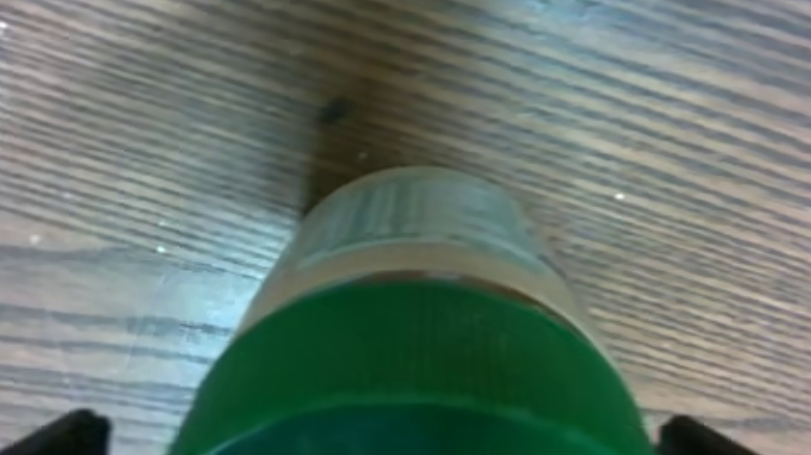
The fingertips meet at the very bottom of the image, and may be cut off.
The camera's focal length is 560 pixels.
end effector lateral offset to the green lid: 0.002 m to the right
